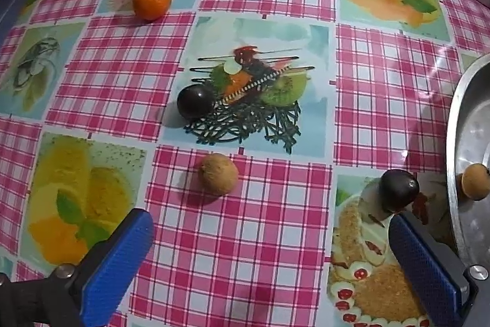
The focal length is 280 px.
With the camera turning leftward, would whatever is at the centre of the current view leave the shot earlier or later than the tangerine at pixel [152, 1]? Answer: Earlier.
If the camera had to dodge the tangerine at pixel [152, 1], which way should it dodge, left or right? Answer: Right.
